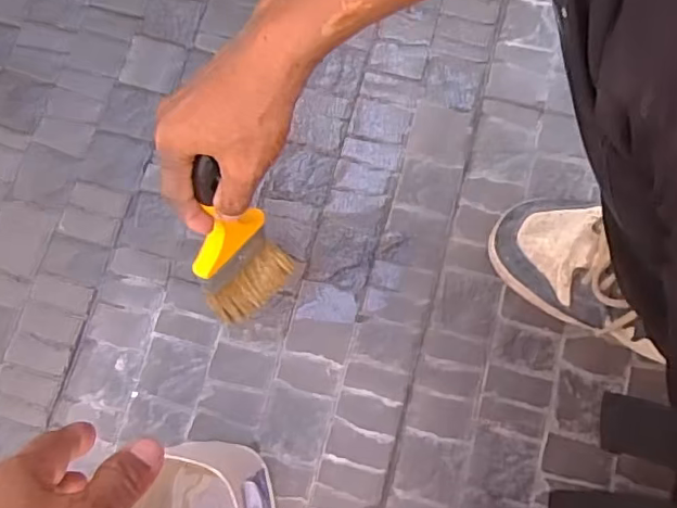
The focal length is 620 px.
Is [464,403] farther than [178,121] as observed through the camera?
Yes

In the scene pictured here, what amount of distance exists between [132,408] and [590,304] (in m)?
0.41

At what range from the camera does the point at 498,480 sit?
0.54 metres

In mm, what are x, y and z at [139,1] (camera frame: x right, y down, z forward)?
(-216, -273, 672)

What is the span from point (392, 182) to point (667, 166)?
37.4 cm

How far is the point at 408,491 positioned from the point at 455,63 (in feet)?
1.39

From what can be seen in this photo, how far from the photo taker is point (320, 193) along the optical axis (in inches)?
24.04

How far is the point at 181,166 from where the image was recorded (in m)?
0.38

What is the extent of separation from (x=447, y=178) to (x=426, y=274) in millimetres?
99

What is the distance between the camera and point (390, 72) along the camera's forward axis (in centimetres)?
64.1

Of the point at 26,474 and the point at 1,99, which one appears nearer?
the point at 26,474

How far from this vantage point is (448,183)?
610 millimetres

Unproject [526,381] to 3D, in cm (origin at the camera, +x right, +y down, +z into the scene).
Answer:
(17.0, 11.5, 56.1)

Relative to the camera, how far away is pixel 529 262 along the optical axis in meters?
0.54

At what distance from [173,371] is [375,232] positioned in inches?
9.06

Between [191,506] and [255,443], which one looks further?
[255,443]

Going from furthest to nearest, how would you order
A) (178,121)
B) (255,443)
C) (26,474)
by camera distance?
1. (255,443)
2. (178,121)
3. (26,474)

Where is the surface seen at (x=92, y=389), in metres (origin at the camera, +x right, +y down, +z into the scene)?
(-0.227, 0.125, 0.572)

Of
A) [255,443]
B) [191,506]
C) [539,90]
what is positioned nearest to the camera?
[191,506]

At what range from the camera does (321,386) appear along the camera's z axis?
0.56m

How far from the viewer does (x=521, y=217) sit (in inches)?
21.89

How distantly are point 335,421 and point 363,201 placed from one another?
21.0 cm

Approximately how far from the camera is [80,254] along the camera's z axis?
603 mm
